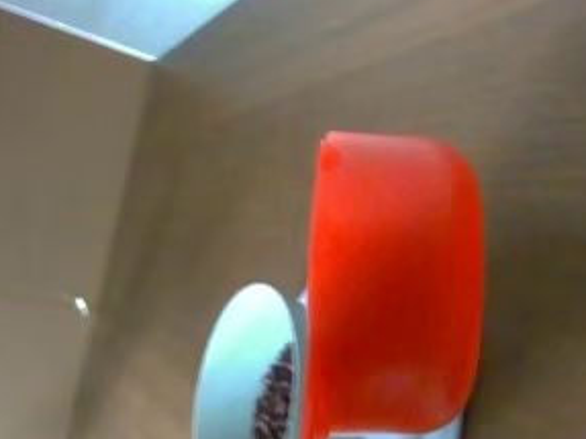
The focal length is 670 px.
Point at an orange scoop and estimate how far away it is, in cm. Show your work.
Position in the image: (395, 268)
Endpoints: (309, 319), (481, 329)
Span in pixels = sqrt((481 - 309)^2 + (329 - 319)^2) = 172 px
True span: about 2.7 cm
Distance from the camera = focal length * true span / span in pixels = 670 * 2.7 / 172 = 10.5 cm
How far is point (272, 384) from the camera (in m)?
0.38
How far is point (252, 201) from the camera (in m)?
0.61
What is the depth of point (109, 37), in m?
1.04
